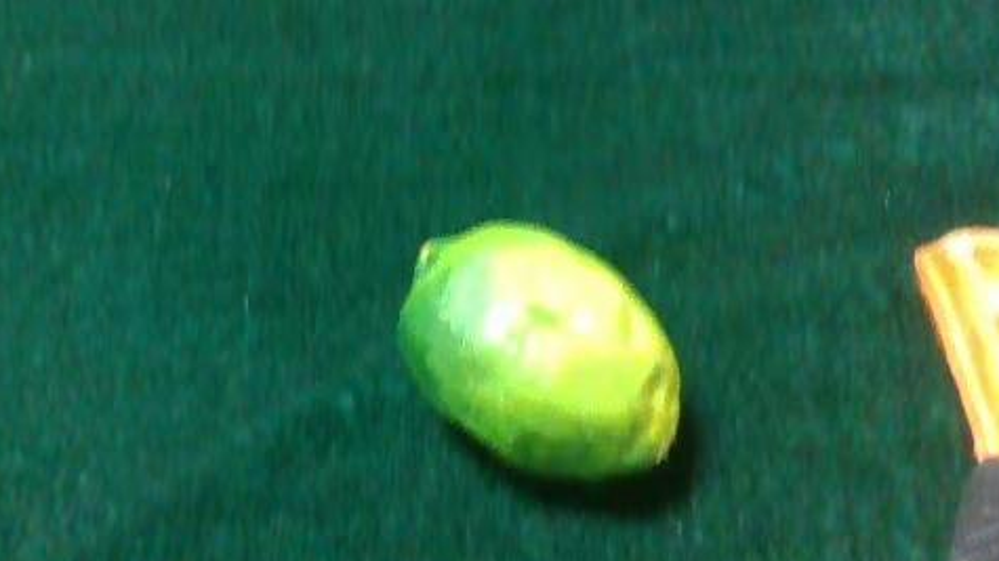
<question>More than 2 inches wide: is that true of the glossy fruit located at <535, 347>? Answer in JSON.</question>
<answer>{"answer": true}</answer>
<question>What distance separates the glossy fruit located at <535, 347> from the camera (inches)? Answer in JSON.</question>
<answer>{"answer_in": 13.3}</answer>
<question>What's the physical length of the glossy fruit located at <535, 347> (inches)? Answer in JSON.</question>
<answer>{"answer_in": 3.5}</answer>
